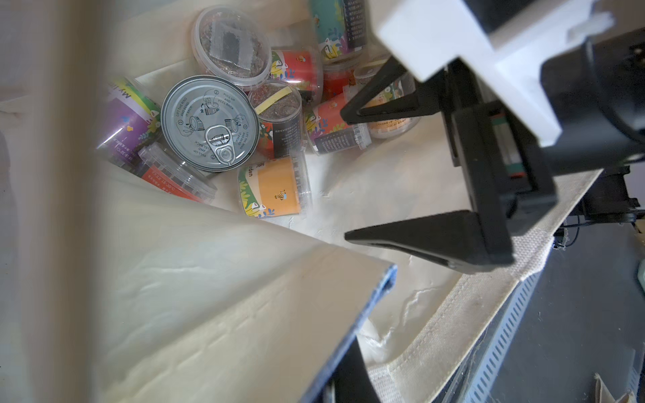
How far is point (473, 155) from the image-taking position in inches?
3.92

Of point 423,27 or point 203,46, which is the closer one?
point 423,27

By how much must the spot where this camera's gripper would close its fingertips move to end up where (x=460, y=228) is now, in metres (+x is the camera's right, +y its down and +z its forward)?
(0.060, -0.036, 0.004)

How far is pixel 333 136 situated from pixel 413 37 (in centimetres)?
19.8

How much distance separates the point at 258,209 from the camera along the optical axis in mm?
226

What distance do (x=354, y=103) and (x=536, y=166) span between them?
123 millimetres

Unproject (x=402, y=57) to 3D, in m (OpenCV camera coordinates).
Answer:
(0.024, -0.039, 0.069)

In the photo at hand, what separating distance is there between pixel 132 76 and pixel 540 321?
0.693 m

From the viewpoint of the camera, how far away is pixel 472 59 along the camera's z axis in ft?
0.221

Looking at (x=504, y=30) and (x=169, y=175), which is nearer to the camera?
(x=504, y=30)

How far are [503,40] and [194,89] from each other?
20.3 centimetres

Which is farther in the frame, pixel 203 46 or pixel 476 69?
pixel 203 46

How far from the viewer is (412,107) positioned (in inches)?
6.74

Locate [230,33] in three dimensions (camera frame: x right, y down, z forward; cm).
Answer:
(-8.7, -13.9, 20.8)

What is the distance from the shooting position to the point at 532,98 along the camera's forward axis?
0.075 metres

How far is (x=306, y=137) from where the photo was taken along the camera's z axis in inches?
10.64

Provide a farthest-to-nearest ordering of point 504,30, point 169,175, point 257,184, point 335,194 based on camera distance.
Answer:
point 335,194
point 257,184
point 169,175
point 504,30

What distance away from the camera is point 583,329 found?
46.2 cm

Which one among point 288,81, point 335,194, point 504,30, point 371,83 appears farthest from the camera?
point 335,194

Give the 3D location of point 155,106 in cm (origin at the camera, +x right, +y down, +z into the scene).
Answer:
(-14.2, -6.9, 18.9)

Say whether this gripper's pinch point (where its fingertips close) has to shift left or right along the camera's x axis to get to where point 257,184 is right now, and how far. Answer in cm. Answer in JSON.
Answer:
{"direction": "left", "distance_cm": 6.5}

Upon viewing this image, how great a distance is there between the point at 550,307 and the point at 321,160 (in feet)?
1.724

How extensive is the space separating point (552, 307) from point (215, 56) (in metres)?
0.675

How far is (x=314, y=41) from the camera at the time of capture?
263mm

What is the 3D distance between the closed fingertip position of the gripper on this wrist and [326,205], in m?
0.191

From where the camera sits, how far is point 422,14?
6.0 centimetres

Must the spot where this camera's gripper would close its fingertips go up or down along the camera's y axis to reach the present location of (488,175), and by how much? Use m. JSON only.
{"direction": "up", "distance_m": 0.058}
